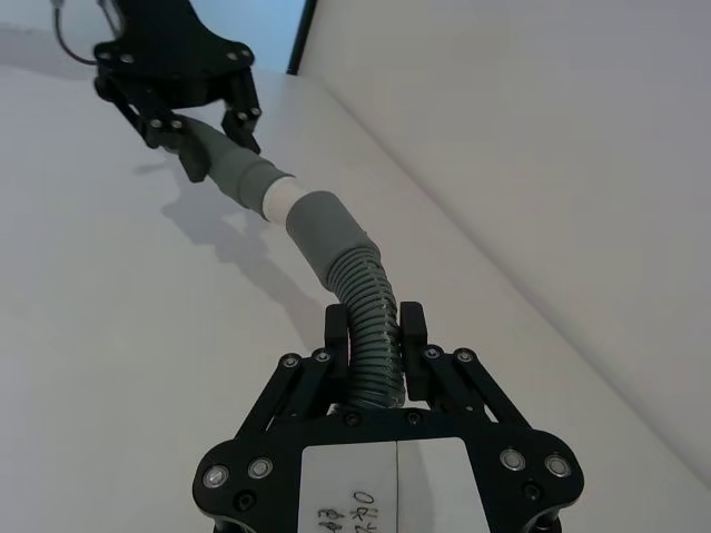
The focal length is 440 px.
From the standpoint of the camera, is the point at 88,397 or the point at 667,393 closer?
the point at 88,397

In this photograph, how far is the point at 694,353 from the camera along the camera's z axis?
14.09 inches

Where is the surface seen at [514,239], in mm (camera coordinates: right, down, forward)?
(180, -30, 492)

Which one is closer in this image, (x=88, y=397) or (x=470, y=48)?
(x=88, y=397)

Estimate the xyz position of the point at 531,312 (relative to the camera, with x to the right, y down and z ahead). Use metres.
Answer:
(0.180, 0.047, 0.444)

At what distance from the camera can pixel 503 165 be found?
1.606 ft

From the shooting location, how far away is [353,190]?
0.524m

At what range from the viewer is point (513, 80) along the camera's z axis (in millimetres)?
459

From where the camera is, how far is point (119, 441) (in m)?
0.254

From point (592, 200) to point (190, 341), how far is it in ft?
1.234

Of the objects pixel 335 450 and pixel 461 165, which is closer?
pixel 335 450

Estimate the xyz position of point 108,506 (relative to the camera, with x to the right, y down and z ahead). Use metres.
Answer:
(-0.130, 0.127, 0.229)

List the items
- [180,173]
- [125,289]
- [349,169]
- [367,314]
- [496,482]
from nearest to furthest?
1. [496,482]
2. [367,314]
3. [125,289]
4. [180,173]
5. [349,169]

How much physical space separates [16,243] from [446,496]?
374mm

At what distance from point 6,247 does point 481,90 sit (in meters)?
0.480

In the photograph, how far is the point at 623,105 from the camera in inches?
14.77

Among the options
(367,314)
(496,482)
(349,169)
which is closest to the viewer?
(496,482)

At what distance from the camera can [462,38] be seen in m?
0.504

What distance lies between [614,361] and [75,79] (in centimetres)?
66.9

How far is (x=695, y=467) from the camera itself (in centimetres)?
35.4

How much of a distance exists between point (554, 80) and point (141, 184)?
0.414 m

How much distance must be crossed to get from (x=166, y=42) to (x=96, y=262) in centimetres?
18.3

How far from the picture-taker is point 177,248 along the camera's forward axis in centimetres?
37.4
